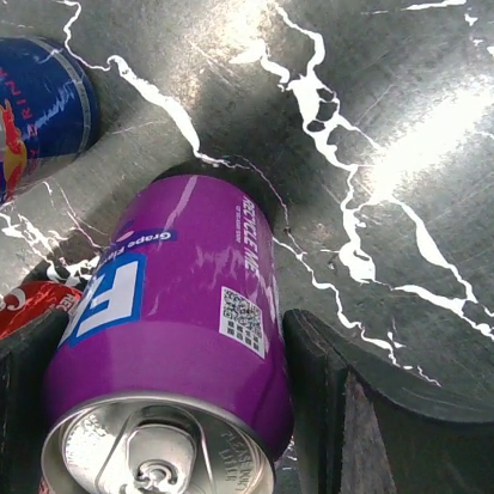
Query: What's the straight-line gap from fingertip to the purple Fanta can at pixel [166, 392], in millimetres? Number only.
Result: 55
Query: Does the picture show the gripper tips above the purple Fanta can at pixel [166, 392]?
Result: yes
